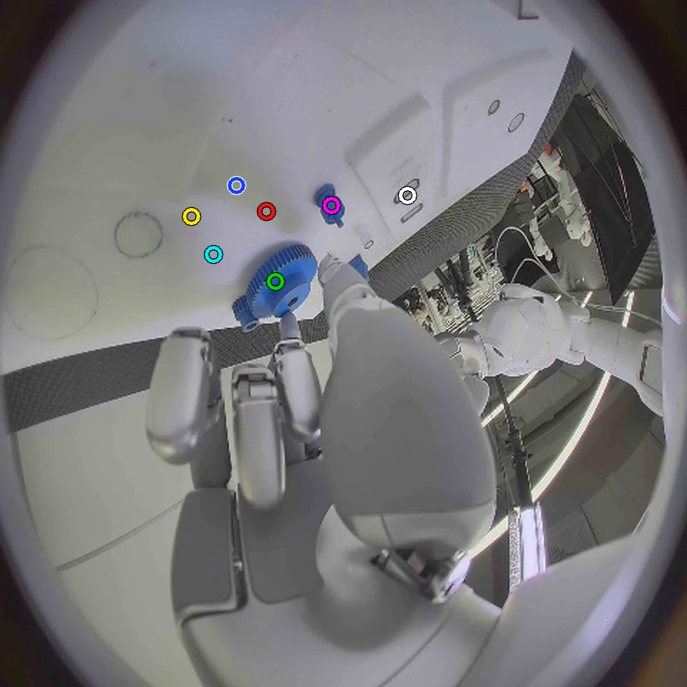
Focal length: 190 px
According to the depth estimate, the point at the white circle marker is 13.5cm from the camera.
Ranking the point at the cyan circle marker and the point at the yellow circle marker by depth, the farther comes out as the point at the cyan circle marker.
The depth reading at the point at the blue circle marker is 7.2cm.
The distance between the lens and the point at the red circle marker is 9.7cm.
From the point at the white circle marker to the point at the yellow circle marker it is 15.2cm.
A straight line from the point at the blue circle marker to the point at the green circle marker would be 6.8cm long.
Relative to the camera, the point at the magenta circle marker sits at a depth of 10.4cm.
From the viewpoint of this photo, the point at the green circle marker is 13.6cm away.
